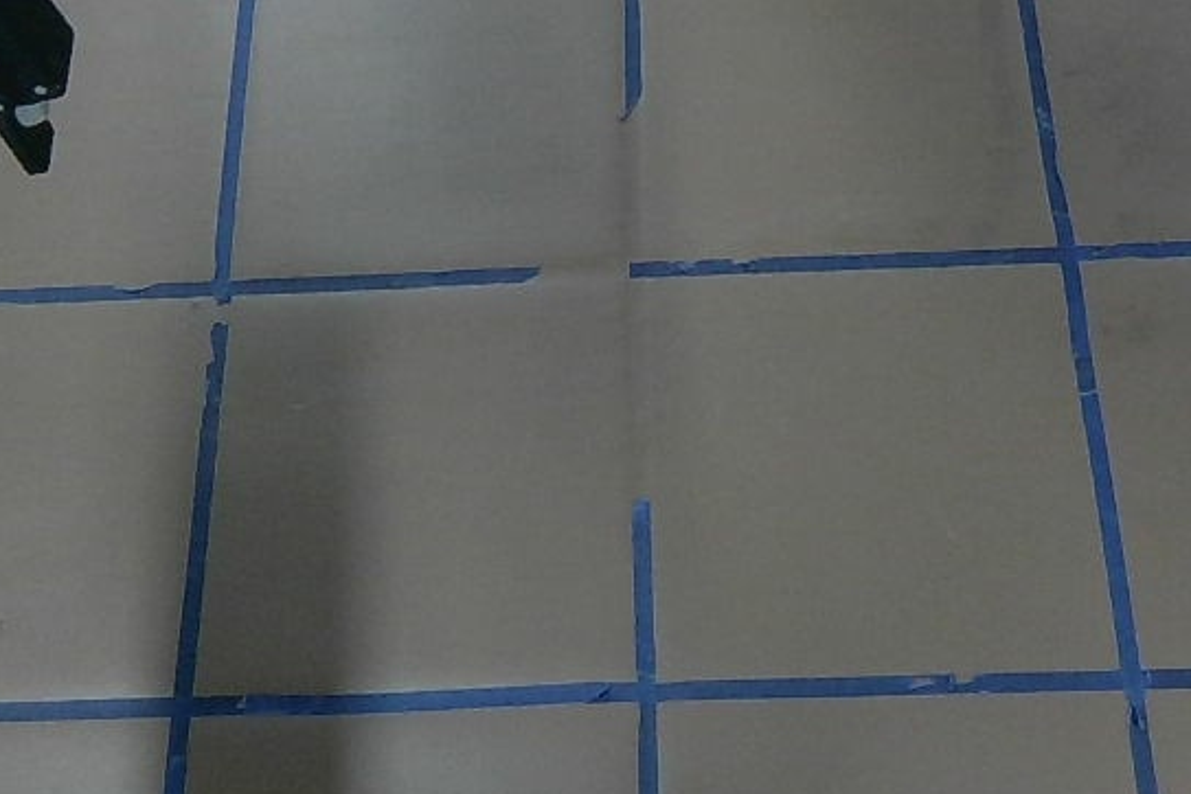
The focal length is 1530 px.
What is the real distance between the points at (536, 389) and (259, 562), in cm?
17.7
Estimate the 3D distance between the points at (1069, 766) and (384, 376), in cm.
41.5
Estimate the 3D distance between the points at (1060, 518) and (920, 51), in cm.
29.8
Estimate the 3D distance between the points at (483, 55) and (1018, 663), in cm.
47.2
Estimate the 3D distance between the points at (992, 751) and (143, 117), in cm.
61.4
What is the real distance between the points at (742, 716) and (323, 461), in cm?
26.5
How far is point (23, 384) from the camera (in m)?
0.87
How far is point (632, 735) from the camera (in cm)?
77.4
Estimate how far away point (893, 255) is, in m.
0.88
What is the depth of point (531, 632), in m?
0.80
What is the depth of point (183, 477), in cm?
84.7
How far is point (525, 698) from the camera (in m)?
0.79
